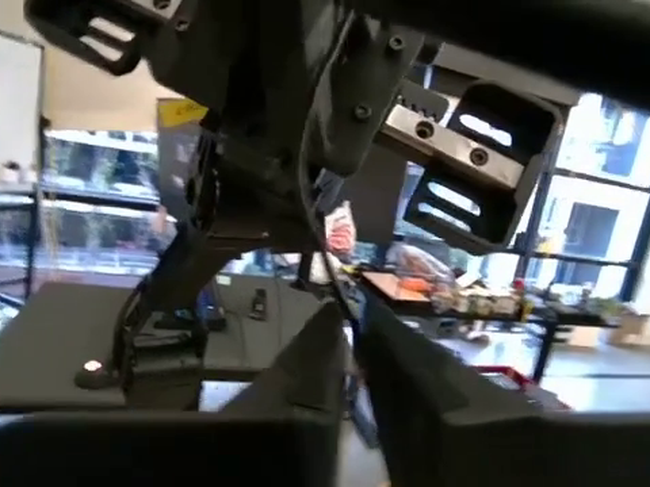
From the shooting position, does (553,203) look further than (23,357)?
Yes

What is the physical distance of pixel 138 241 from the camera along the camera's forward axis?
10.348 feet

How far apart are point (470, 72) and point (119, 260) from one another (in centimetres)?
307.7

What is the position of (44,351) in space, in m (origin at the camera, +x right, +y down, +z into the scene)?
(-0.586, 0.225, 0.888)

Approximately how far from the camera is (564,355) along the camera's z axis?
4.046 meters

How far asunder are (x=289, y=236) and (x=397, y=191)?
338.1 centimetres

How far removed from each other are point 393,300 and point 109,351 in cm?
148.6

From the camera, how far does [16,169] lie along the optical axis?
8.378ft

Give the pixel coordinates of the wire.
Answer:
(318, 230)

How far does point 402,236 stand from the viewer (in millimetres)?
3693

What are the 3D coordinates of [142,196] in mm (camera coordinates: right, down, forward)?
(-1304, -335, 3088)

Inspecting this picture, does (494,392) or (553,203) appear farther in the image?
(553,203)

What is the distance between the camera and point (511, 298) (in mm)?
2390

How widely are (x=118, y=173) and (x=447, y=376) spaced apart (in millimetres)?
3324

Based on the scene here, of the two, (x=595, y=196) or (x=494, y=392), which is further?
(x=595, y=196)

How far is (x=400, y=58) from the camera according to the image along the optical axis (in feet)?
0.446

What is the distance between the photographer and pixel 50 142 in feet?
9.195

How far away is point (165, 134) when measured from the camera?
115.7 cm
